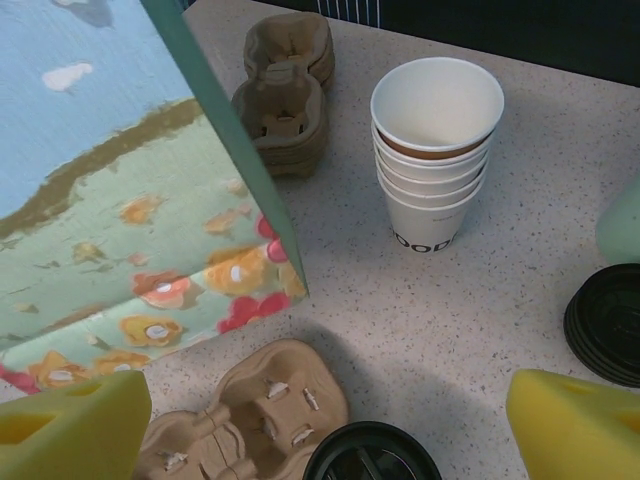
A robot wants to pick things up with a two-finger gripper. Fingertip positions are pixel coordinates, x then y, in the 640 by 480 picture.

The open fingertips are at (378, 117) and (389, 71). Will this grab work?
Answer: No

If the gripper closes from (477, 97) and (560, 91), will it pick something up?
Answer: No

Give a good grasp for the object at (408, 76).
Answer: [[368, 162], [499, 163]]

